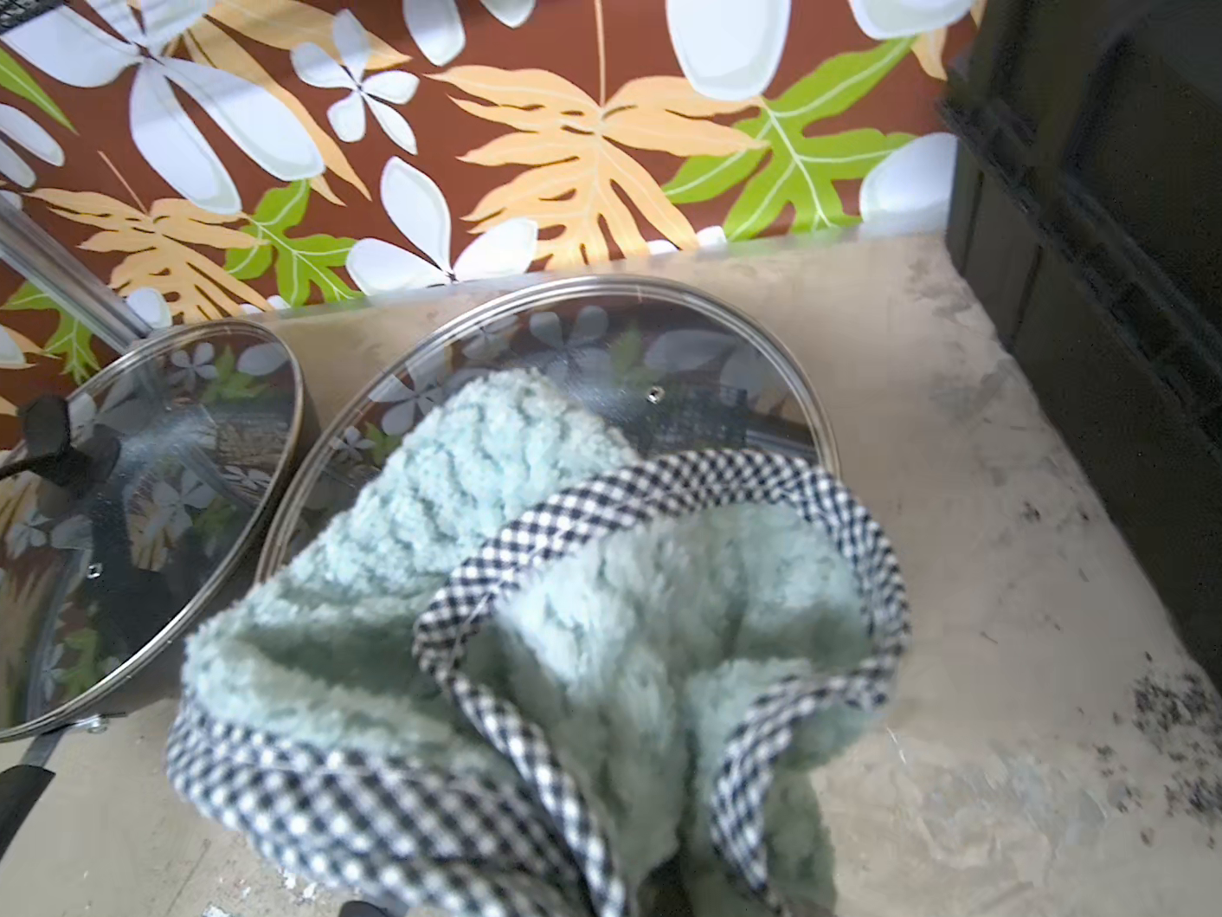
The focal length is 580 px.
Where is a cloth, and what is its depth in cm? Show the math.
Pixel: (537, 687)
Edge pixels: (182, 705), (884, 705)
Size in pixels = 884 - 182 = 702 px
Real size ≈ 9.6 cm
Depth = focal length · real size / size in pixels = 580 · 9.6 / 702 = 7.9 cm
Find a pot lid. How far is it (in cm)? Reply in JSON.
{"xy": [76, 568], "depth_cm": 36.0}
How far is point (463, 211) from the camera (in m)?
0.538
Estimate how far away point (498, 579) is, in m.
0.082
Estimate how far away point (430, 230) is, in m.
0.562
